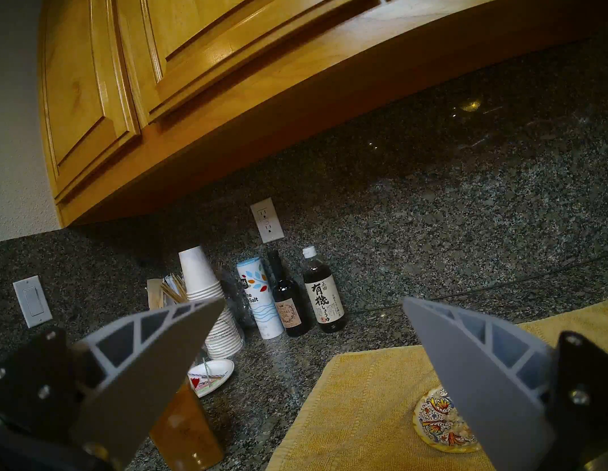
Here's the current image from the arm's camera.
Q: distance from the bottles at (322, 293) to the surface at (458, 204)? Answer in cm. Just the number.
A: 35.4
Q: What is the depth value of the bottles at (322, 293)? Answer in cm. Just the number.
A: 62.0
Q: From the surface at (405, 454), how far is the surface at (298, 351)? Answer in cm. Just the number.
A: 36.1
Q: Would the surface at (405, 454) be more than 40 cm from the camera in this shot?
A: No
